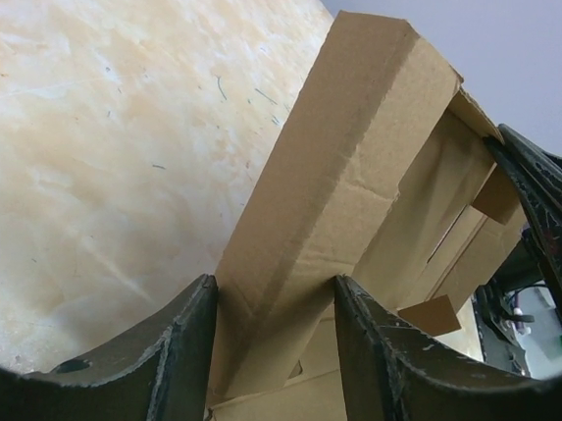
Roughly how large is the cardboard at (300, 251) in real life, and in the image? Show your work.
Physical span ≈ 12.5 cm
Opposite edges: (229, 398), (410, 27)
Span in pixels = sqrt((410 - 229)^2 + (398 - 27)^2) = 413 px
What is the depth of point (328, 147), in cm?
12.3
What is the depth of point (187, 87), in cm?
25.2
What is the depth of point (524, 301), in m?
0.669
